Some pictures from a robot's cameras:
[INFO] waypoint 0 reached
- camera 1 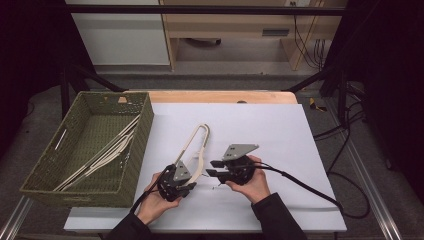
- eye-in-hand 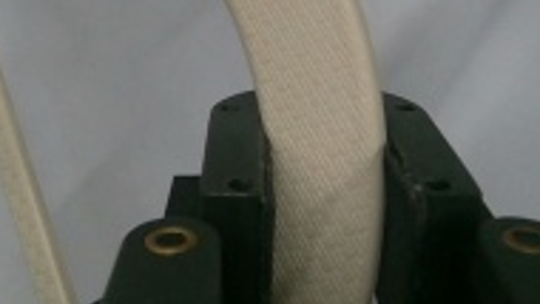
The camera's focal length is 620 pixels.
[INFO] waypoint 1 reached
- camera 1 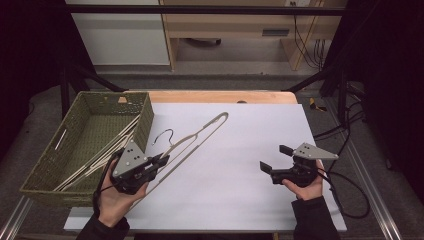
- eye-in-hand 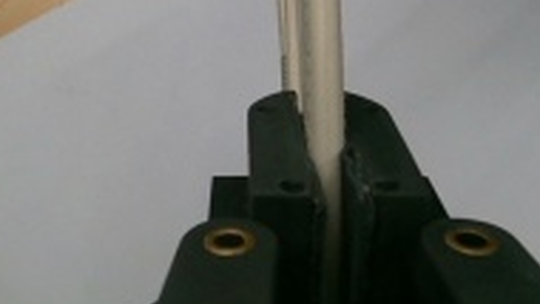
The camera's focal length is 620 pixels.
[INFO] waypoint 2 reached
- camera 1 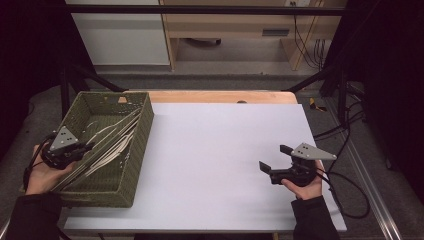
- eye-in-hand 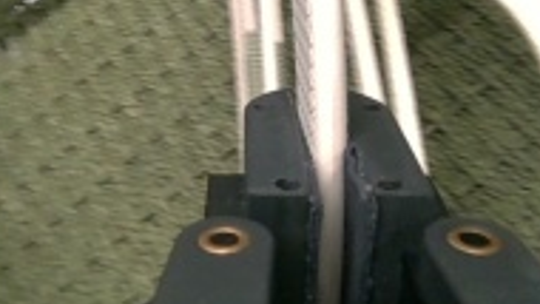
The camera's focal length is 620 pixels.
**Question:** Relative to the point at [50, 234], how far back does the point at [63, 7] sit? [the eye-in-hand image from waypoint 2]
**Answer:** Something like 5.2cm.

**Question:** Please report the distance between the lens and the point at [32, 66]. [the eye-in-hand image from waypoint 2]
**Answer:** That's 28.9cm.

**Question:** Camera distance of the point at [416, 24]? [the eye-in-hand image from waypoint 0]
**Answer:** The point at [416, 24] sits about 14.6cm away.

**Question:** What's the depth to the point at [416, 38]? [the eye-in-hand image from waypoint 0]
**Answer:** The camera is 14.5cm from the point at [416, 38].

